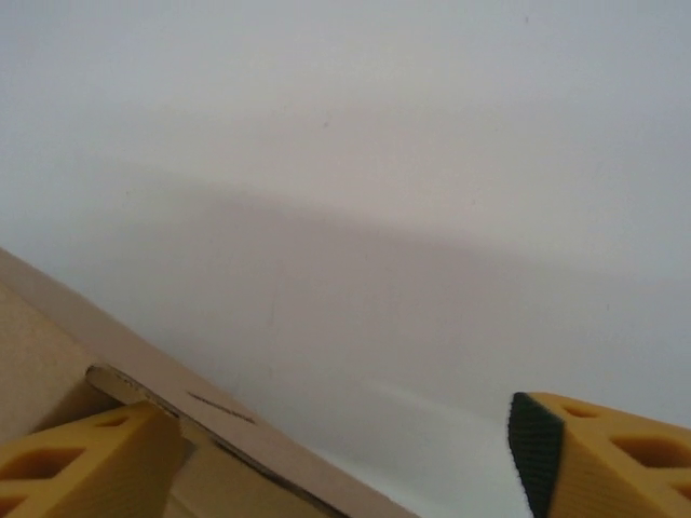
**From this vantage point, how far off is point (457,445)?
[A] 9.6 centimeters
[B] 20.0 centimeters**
B

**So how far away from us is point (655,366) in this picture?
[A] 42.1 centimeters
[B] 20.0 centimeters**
B

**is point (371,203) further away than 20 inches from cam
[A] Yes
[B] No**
B

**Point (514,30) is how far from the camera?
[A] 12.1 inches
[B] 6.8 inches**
A

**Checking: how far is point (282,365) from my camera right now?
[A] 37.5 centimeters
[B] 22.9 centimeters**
B

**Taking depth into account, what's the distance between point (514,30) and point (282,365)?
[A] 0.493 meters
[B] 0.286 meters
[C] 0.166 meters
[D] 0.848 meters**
B

